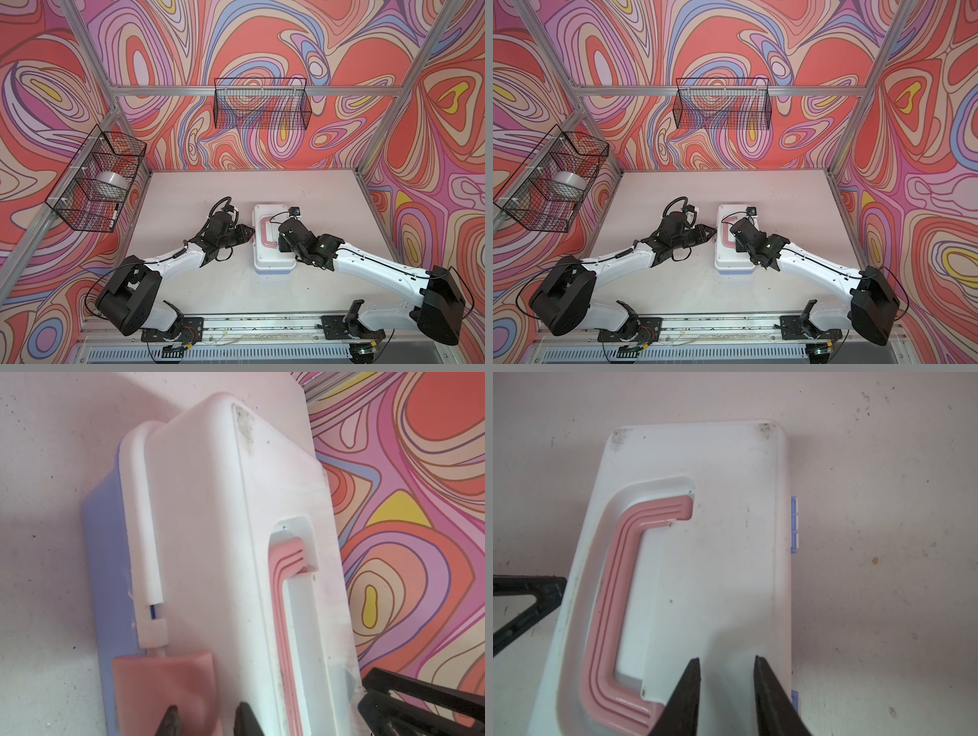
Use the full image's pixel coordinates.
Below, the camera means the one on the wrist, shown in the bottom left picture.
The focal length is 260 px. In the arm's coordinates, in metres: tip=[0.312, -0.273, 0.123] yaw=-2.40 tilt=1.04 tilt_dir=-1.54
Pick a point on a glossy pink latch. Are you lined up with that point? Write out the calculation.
Glossy pink latch: pixel (153, 695)
Spot straight below the gripper: (204, 723)
Gap right in the image ≈ -0.007 m
Gap up in the image ≈ 0.008 m
Image right, in the arm's axes = (cos(yaw), sin(yaw)) = (cos(-2.40), sin(-2.40)) = (-0.737, -0.675)
Image up, in the arm's axes = (-sin(yaw), cos(yaw)) = (0.675, -0.737)
Move = gap right × image right + gap up × image up = -0.007 × (-0.737, -0.675) + 0.008 × (0.675, -0.737) = (0.011, -0.001) m
Goal = tip + move = (0.312, -0.273) + (0.011, -0.001) = (0.323, -0.274) m
Length of the move = √(0.011² + (-0.001)²) = 0.011 m
Lined up (within 0.02 m)? 0.011 < 0.02, so yes
